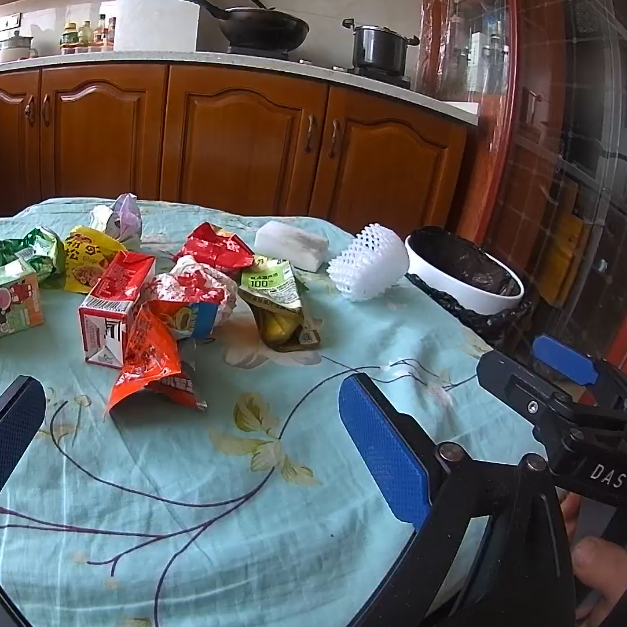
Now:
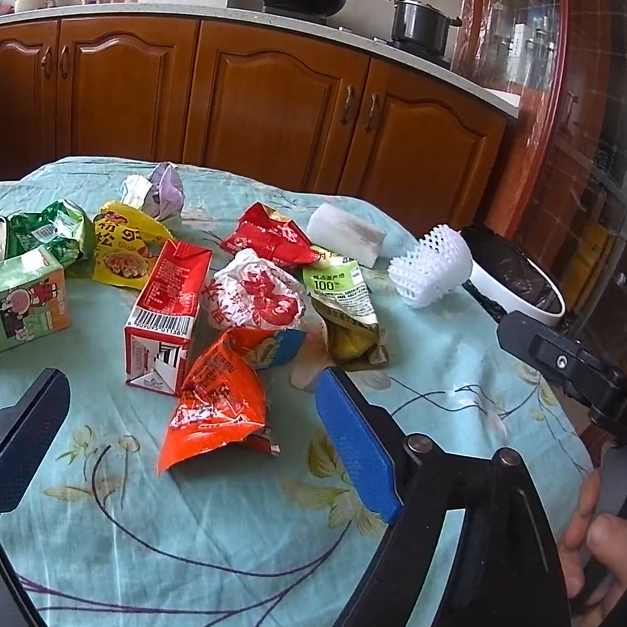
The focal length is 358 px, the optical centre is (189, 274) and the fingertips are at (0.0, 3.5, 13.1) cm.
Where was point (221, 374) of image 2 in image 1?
[147, 336]
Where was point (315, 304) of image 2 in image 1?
[242, 294]
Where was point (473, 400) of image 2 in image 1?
[407, 371]
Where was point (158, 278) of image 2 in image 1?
[109, 276]
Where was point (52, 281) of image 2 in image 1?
[28, 282]
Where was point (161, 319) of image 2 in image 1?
[107, 303]
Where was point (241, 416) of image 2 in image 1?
[165, 369]
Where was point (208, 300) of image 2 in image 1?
[150, 293]
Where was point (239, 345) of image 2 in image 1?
[158, 311]
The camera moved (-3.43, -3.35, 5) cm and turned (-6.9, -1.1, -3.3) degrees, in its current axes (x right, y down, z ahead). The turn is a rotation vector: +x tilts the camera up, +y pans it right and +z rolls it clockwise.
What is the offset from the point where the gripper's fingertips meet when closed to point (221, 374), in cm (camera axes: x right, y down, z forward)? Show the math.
Same point in image 1: (147, 336)
Lens distortion: small
Without the rotation = (147, 336) rotated by (6.9, 1.1, 3.3) degrees = (152, 290)
Shift in y = 290 - 374 = -84 px
Pixels from centre = 290 - 274 = 16 px
Depth = (focal length · move down - pixels from centre · move ahead) / shift = (358 · (-3.35) - 16 · 5) / (-84) = (-1199.3 - 80) / (-84) = -1279.3 / (-84) = 15.2 cm
Right of the camera ≈ 1.4 cm
Down from the camera ≈ 4.4 cm
From the fingertips = (right, down, depth) - fingertips = (1.4, 4.4, 15.2) - (0.0, 3.5, 13.1) = (1.4, 0.9, 2.1) cm
Is that point where the fingertips would close? no
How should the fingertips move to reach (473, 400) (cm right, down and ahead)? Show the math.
Same point in image 1: (407, 371)
Lens distortion: too large to triangulate
Depth ≈ 18.0 cm
Right of the camera ≈ 19.9 cm
Down from the camera ≈ 8.8 cm
From the fingertips = (right, down, depth) - fingertips = (19.9, 8.8, 18.0) - (0.0, 3.5, 13.1) = (19.9, 5.3, 4.9) cm
Is that point where the fingertips would close? no
